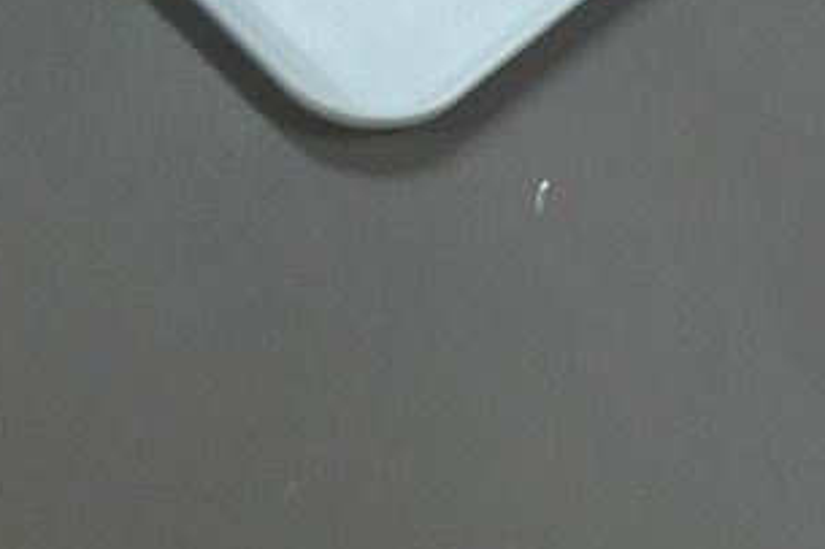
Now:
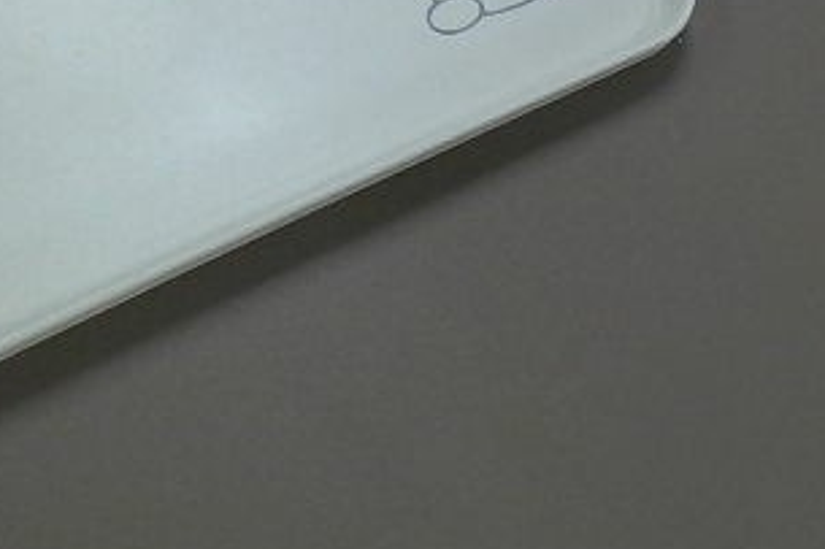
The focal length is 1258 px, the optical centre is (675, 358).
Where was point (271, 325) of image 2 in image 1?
[686, 5]
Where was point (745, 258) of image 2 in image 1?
out of view
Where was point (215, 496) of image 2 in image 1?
[689, 132]
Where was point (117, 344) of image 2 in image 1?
[589, 30]
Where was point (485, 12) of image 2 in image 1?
out of view
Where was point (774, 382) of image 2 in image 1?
out of view
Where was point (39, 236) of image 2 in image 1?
out of view
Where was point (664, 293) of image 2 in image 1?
out of view
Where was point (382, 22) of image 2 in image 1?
out of view
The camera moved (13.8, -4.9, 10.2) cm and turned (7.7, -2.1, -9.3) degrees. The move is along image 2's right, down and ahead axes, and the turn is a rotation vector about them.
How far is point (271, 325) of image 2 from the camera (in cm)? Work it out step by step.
In image 1: (686, 5)
Lens distortion: small
With the camera's turn undone = (686, 5) rotated by (-7.7, 2.1, 9.3) degrees = (773, 190)
Disparity in x = 773 − 271 = 502 px
Pixels from centre = 773 − 675 = 98 px
Depth = (focal length × move right − pixels from centre × move ahead) ÷ disparity = (1258 × 13.8 − 98 × 10.2) ÷ 502 = (17360.4 − 999.6) ÷ 502 = 16360.8 ÷ 502 = 32.6 cm
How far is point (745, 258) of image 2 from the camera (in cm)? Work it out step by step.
In image 1: out of view, so can't triangulate
Estimated depth ≈ 38.7 cm
